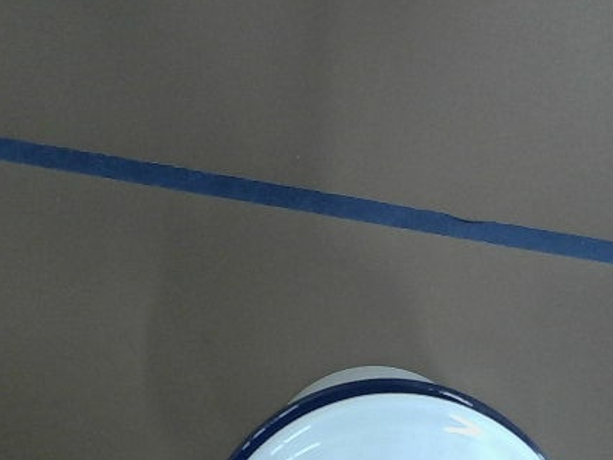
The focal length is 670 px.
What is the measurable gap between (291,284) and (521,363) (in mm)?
105

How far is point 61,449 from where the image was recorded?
289mm

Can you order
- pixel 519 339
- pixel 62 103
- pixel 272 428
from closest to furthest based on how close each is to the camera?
pixel 272 428 < pixel 519 339 < pixel 62 103

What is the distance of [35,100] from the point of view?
303 mm

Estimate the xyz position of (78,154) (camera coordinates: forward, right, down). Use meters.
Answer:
(0.300, -0.098, -0.033)

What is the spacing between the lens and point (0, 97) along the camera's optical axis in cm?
30.4

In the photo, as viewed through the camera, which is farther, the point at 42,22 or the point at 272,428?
the point at 42,22

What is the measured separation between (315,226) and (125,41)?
0.116m

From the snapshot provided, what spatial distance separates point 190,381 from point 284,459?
0.392 ft

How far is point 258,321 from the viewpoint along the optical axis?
11.38 inches

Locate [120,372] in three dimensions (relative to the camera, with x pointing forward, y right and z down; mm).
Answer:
(291, -79, 61)

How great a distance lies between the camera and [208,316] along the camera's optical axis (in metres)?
0.291

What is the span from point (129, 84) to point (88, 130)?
0.087ft

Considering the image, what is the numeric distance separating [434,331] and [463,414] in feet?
0.355

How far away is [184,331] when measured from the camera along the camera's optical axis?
0.954 ft

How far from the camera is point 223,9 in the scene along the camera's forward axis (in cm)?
30.2

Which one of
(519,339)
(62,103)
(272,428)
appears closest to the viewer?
(272,428)

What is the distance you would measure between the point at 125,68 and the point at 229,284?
0.104 m

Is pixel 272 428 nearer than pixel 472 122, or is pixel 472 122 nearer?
pixel 272 428

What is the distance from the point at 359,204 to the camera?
291 mm

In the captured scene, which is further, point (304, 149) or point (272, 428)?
point (304, 149)

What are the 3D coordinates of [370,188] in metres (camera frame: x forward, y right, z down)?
(0.291, 0.028, -0.018)

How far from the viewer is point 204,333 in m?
0.290
